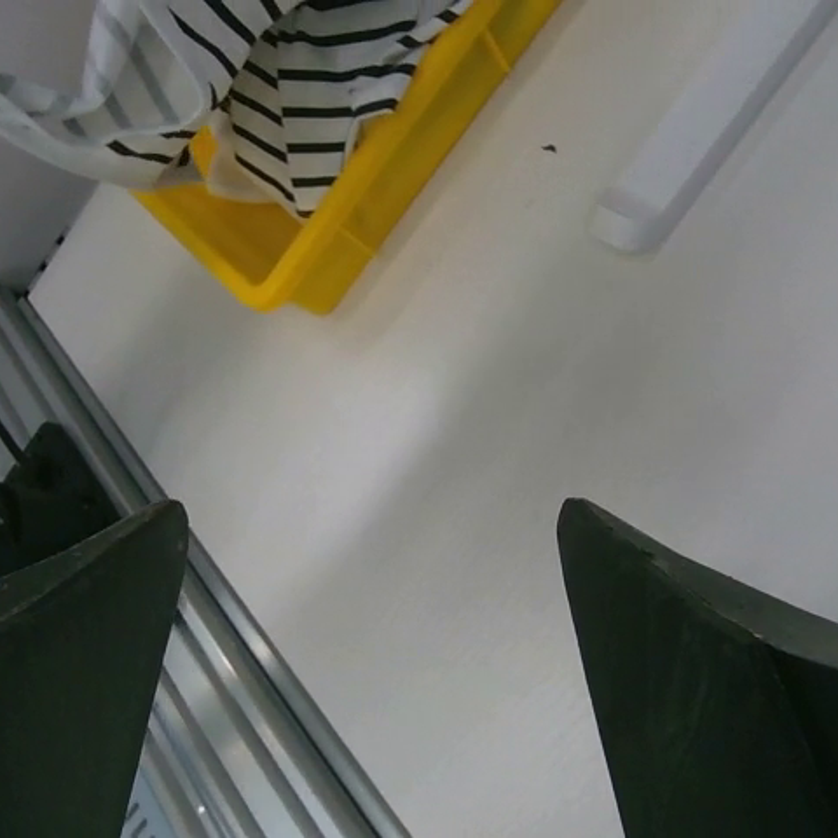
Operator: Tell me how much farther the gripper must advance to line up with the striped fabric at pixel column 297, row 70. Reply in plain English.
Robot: About 11.8 inches along the axis.
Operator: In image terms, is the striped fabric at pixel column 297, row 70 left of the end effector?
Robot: Yes.
